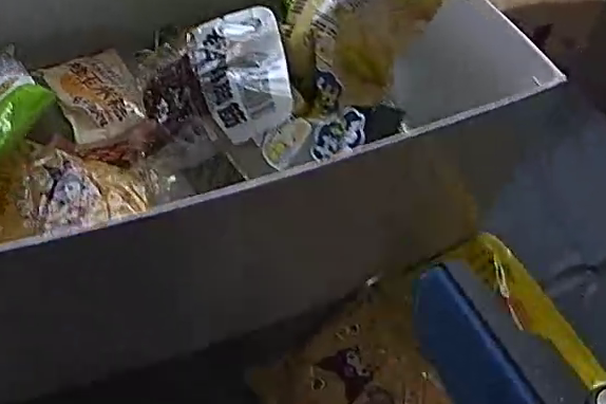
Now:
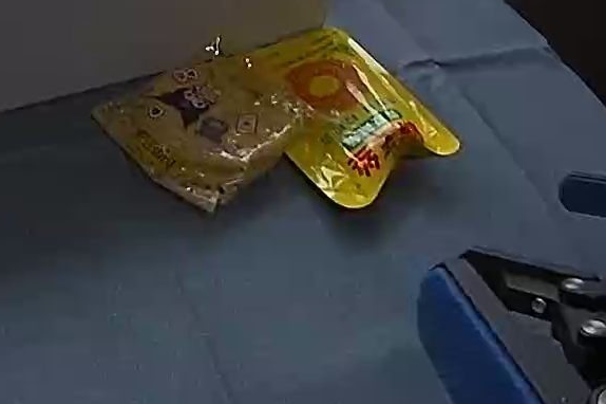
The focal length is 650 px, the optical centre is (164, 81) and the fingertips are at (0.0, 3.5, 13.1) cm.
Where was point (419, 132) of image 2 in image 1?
[576, 373]
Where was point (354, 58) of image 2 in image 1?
[518, 288]
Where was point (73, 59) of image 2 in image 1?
[223, 323]
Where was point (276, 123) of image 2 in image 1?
[442, 391]
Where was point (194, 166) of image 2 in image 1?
out of view
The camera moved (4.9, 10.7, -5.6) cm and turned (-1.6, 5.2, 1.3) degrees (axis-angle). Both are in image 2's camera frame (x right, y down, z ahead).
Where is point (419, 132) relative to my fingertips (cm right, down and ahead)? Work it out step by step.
Match in image 1: (576, 373)
Lens distortion: too large to triangulate
Estimated depth: about 31.7 cm
Right of the camera: about 13.2 cm
Down from the camera: about 2.6 cm
From the fingertips = (right, down, depth) - fingertips = (13.2, 2.6, 31.7) - (0.0, 3.5, 13.1) = (13.2, -0.9, 18.6) cm
Between the fingers? no
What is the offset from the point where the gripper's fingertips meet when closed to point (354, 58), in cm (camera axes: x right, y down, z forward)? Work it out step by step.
Match in image 1: (518, 288)
Lens distortion: too large to triangulate
Estimated depth: about 36.3 cm
Right of the camera: about 10.9 cm
Down from the camera: about -1.3 cm
From the fingertips = (right, down, depth) - fingertips = (10.9, -1.3, 36.3) - (0.0, 3.5, 13.1) = (10.9, -4.8, 23.2) cm
Between the fingers? no
